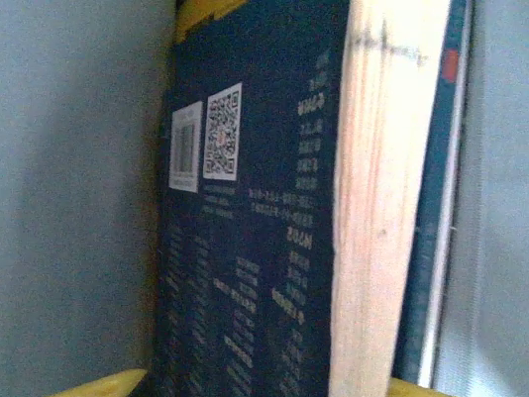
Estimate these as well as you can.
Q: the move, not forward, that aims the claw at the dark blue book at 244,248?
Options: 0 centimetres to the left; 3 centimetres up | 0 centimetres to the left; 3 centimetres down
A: 0 centimetres to the left; 3 centimetres up
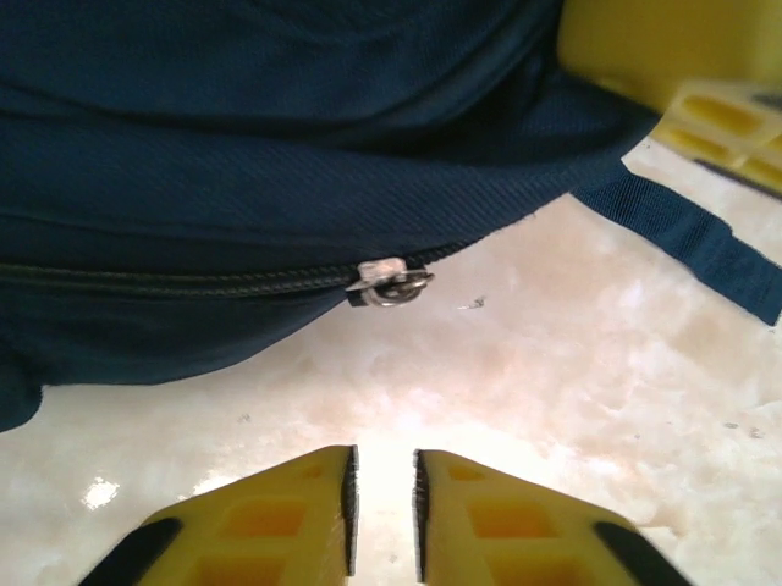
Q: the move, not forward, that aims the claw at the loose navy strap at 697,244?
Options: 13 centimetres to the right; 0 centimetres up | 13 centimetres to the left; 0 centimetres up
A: 13 centimetres to the right; 0 centimetres up
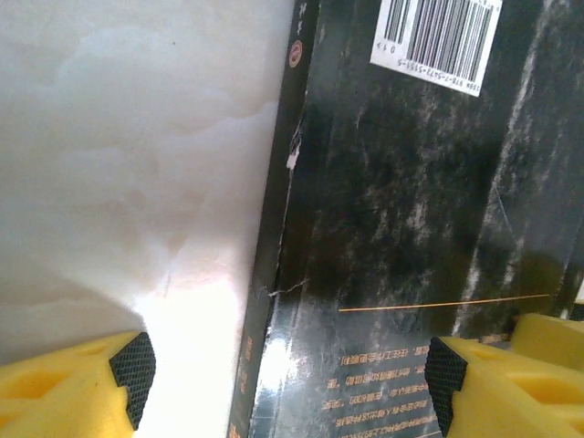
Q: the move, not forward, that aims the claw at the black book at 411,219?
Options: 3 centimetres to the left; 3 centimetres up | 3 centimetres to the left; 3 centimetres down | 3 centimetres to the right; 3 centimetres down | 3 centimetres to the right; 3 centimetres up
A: 3 centimetres to the right; 3 centimetres up
